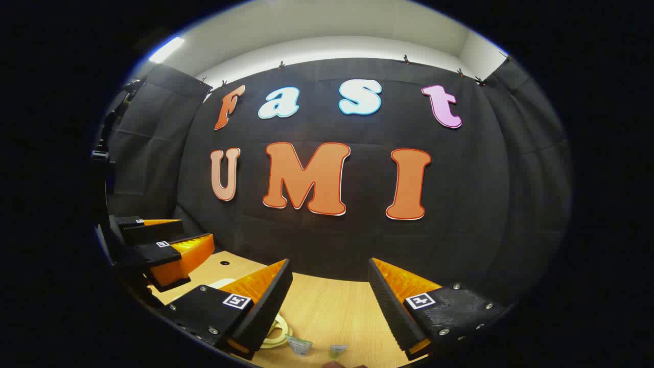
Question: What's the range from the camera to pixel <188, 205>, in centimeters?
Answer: approx. 83.9cm

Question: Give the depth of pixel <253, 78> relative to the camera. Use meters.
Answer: approx. 0.727m

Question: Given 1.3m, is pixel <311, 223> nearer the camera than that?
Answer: yes

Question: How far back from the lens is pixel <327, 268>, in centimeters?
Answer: approx. 65.8cm

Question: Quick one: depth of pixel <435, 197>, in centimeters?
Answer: approx. 54.6cm

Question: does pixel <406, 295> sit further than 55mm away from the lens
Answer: yes

